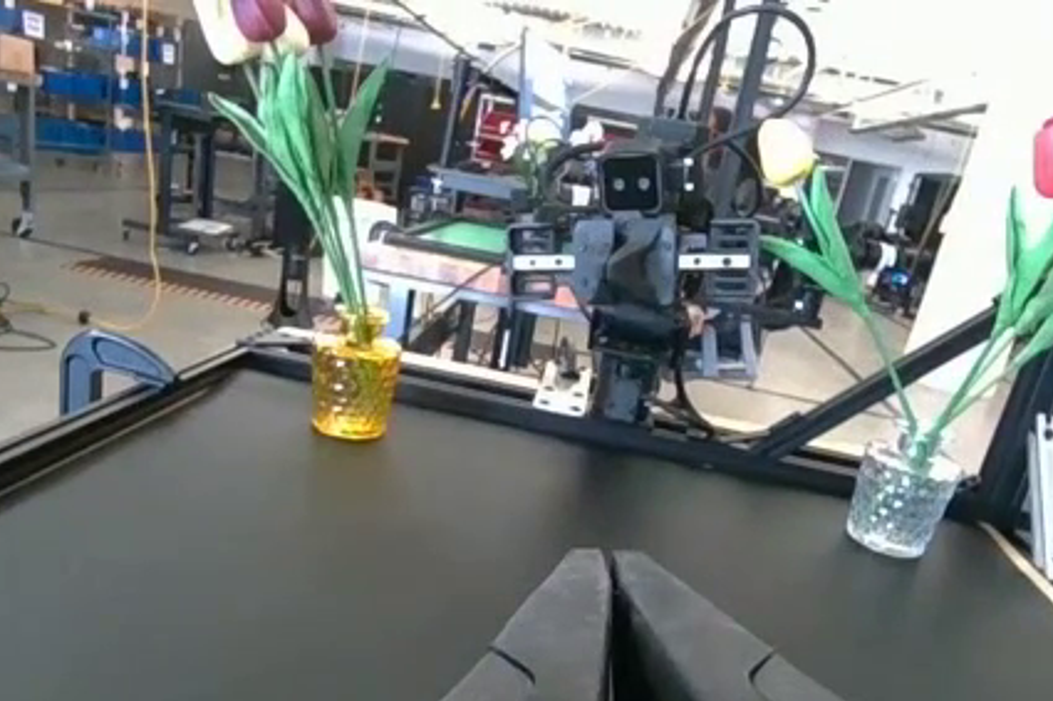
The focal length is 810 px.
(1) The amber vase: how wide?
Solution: 66 mm
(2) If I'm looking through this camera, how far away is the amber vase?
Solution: 626 mm
